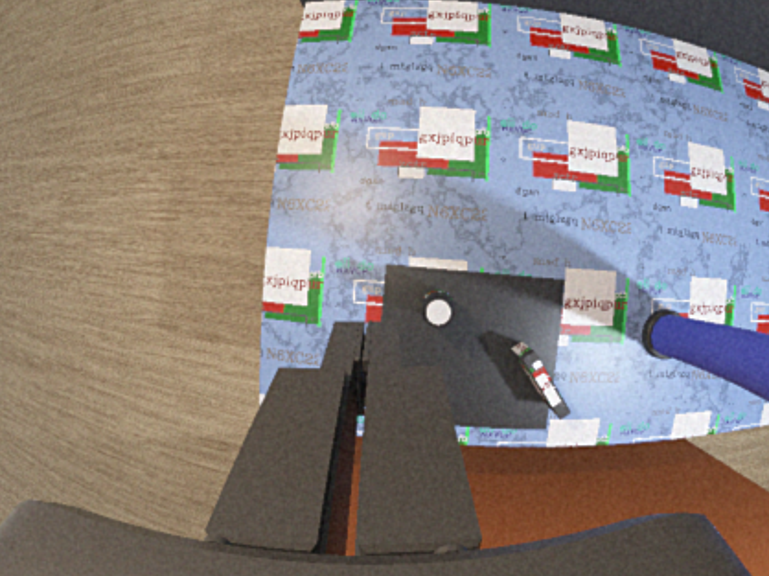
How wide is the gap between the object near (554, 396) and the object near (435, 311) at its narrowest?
About 5 inches.

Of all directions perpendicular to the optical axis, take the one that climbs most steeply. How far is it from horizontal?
About 7°.

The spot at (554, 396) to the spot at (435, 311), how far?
About 9 inches.

